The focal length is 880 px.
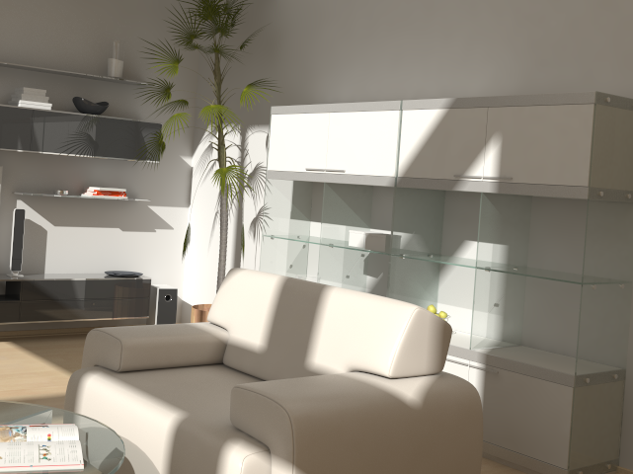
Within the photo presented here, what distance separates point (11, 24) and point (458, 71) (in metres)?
3.28

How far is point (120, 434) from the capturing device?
10.7ft

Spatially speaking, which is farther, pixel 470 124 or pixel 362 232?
pixel 362 232

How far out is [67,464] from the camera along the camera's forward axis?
2613 mm

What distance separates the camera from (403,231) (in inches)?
191

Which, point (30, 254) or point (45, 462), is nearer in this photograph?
point (45, 462)

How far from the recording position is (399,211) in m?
4.83

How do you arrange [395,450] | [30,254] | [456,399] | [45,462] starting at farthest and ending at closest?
[30,254] > [456,399] > [395,450] > [45,462]

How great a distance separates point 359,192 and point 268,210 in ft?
2.22

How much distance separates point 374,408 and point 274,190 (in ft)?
9.84

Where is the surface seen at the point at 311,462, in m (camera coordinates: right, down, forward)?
(-0.02, 0.70, 2.76)

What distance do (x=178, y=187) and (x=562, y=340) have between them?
3.73m

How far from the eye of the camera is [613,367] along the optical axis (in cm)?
409

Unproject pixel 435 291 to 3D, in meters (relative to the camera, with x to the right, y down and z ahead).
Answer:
(0.68, 0.31, 5.07)

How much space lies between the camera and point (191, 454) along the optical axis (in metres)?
2.91

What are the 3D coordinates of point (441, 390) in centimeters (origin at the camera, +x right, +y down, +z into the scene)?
(45, 55, 319)

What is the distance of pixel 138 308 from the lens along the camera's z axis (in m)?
6.71

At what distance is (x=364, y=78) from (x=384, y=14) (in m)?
0.42

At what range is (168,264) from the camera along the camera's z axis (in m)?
7.18

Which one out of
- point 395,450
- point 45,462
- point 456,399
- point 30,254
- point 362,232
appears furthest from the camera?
point 30,254

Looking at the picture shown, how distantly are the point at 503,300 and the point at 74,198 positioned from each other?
3.55 metres

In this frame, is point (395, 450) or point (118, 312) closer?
point (395, 450)

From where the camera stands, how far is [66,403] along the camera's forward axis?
12.1 ft
